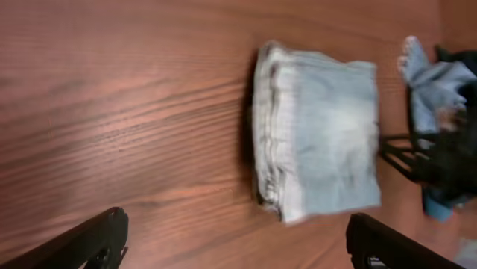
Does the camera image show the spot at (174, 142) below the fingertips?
No.
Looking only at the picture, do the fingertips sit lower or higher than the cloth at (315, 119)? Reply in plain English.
The fingertips are lower in the picture.
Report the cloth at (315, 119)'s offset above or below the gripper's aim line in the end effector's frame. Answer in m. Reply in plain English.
The gripper's vertical error to the cloth at (315, 119), expressed in its own frame, is 0.059 meters down.
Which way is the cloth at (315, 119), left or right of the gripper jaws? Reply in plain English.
The lateral correction needed for the cloth at (315, 119) is to the right.
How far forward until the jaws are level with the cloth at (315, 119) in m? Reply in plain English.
The forward offset of the cloth at (315, 119) from the gripper's fingertips along the gripper's axis is 0.248 meters.
